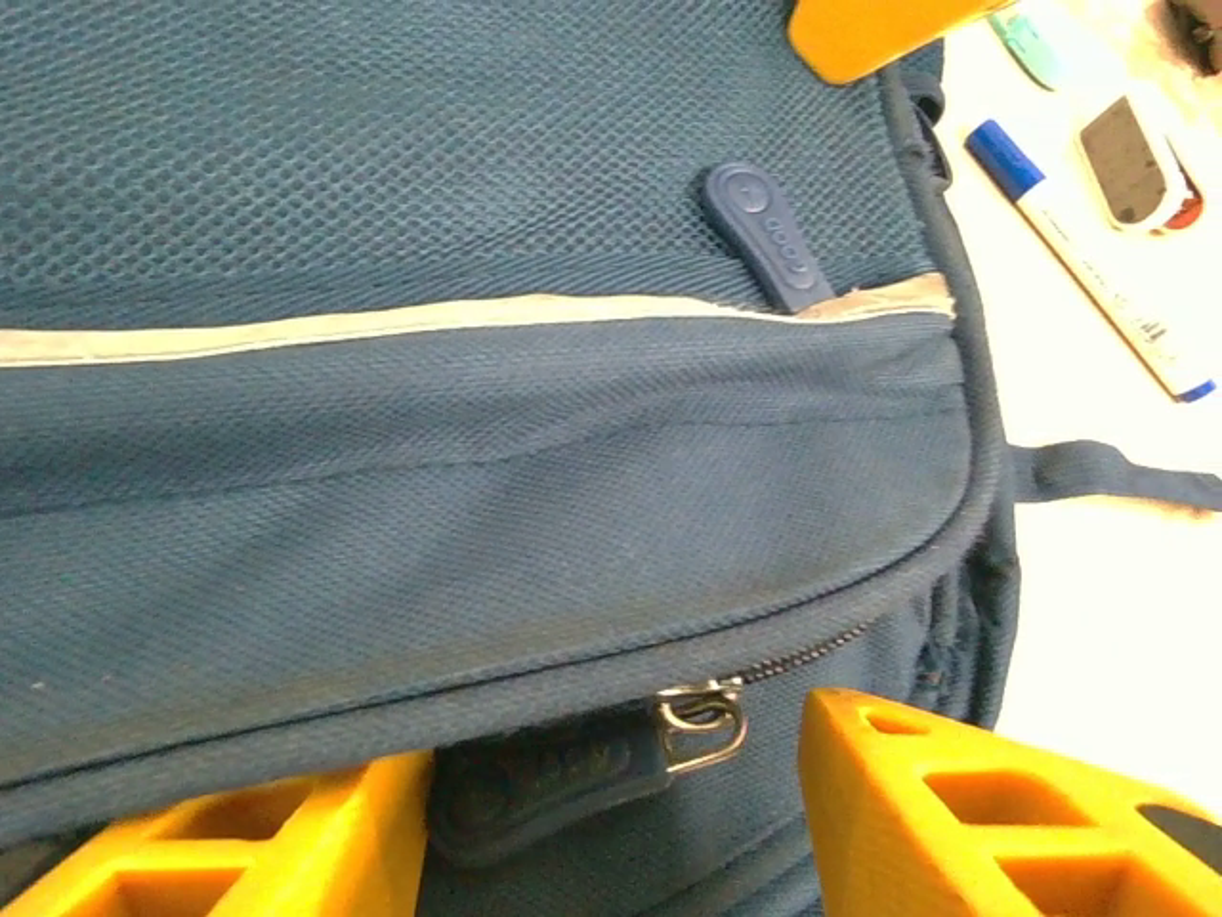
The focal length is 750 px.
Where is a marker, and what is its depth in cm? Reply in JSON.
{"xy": [1020, 180], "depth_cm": 29.4}
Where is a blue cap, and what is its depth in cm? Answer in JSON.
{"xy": [990, 144], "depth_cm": 29.8}
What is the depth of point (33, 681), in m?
0.069
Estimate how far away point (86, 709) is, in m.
0.068
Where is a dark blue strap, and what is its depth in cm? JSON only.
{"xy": [1066, 469], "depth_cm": 24.5}
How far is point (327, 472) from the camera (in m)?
0.085
